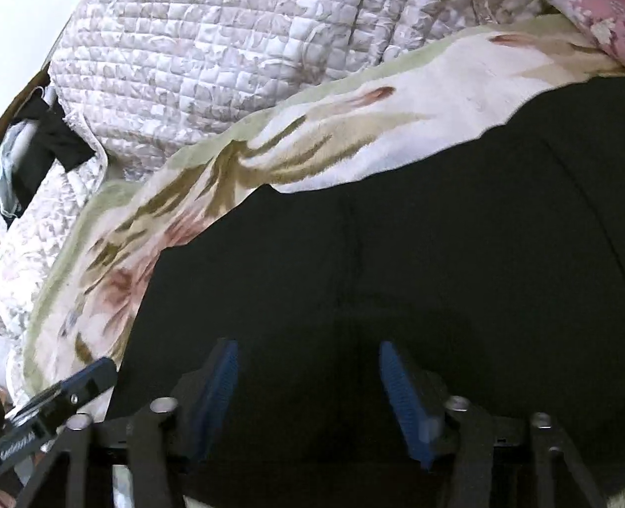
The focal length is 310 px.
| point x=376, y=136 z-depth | 23 cm. |
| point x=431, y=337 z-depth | 12 cm. |
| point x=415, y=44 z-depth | 33 cm. |
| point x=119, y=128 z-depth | 49 cm. |
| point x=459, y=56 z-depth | 24 cm. |
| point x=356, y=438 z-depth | 10 cm. |
